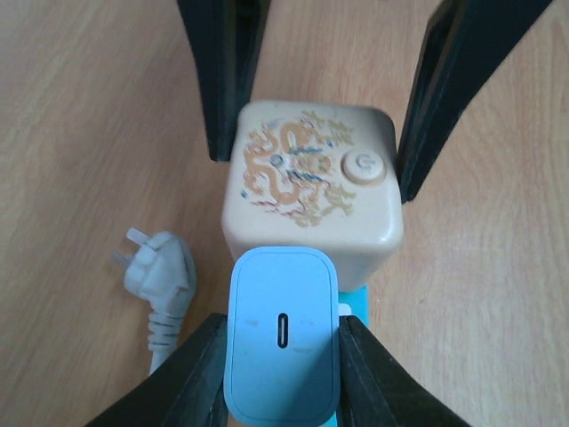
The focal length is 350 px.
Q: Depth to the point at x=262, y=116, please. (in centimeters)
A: 12.0 cm
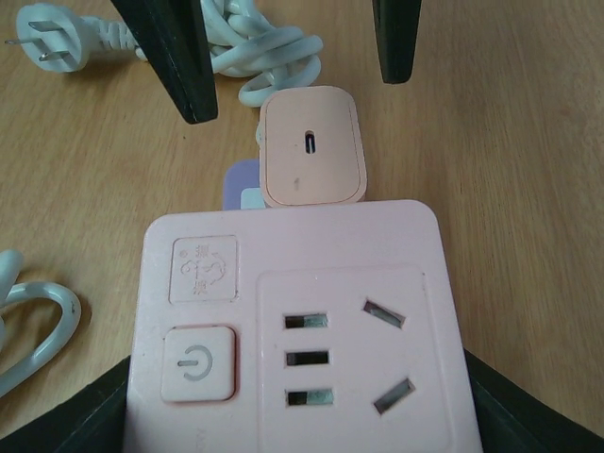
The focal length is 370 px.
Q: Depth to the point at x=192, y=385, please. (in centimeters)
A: 6.2 cm
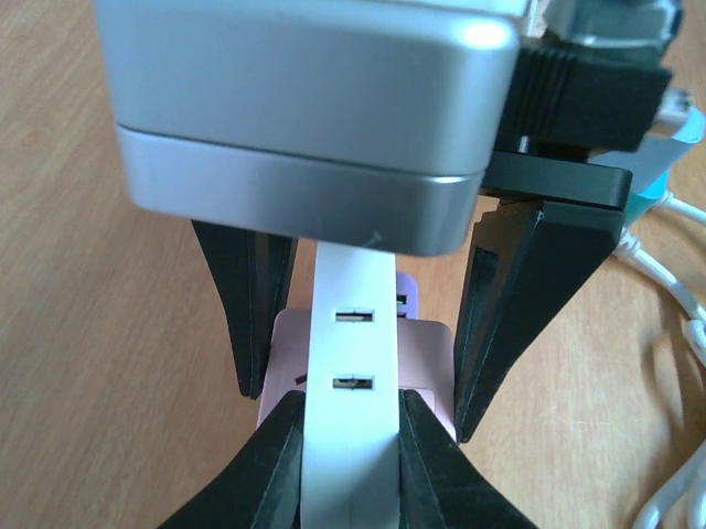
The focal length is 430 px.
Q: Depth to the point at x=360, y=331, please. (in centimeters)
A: 8.3 cm
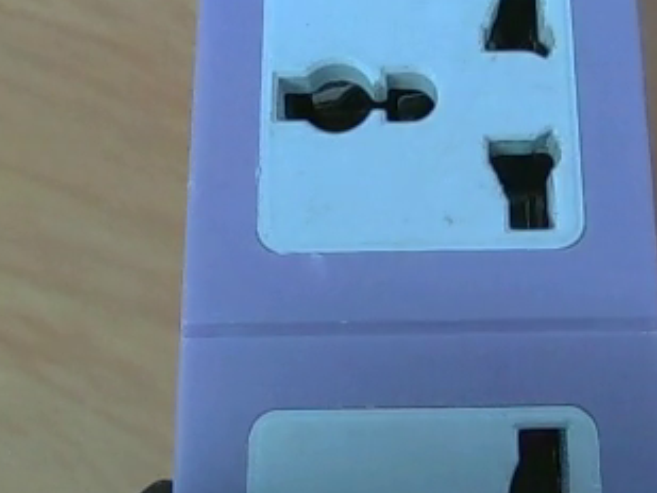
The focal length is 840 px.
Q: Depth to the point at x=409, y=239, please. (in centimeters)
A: 8.1 cm
